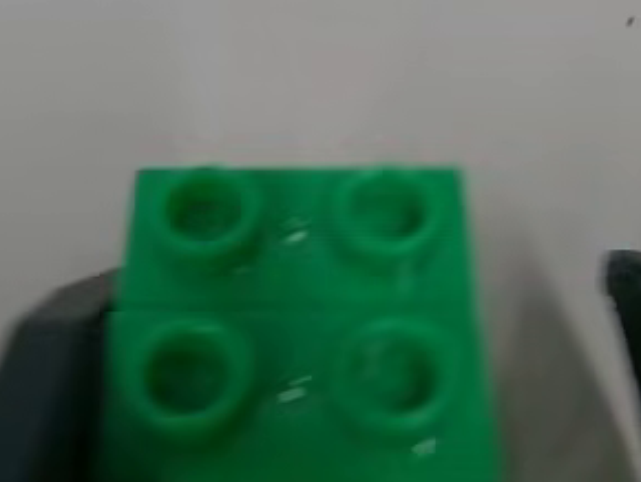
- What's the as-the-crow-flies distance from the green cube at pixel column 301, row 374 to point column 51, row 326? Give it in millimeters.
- 23 mm
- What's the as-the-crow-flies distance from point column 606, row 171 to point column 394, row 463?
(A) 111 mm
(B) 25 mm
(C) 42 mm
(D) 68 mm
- (D)
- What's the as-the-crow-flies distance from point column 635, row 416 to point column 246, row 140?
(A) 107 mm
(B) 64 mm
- (B)
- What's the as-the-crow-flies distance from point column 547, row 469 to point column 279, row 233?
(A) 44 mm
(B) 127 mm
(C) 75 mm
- (A)
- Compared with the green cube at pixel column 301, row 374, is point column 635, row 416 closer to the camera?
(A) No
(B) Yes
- (A)
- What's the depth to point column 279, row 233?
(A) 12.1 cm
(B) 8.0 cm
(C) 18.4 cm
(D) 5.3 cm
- (B)
